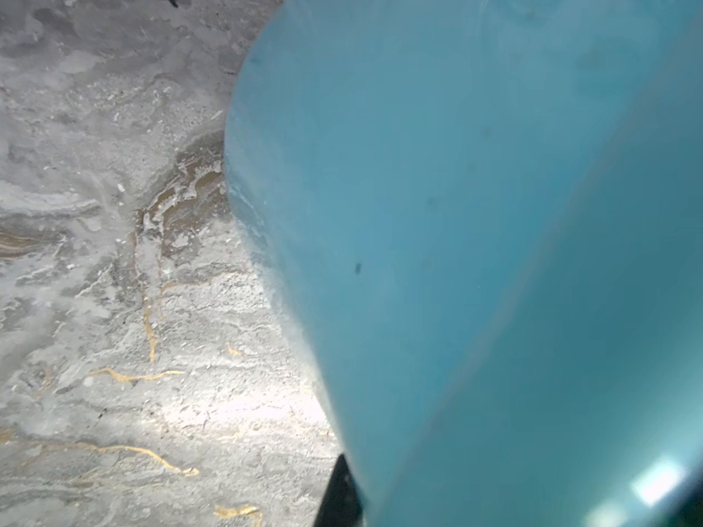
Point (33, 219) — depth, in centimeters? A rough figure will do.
19 cm
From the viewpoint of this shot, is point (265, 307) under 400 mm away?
yes
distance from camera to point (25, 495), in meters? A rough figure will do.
0.21 m
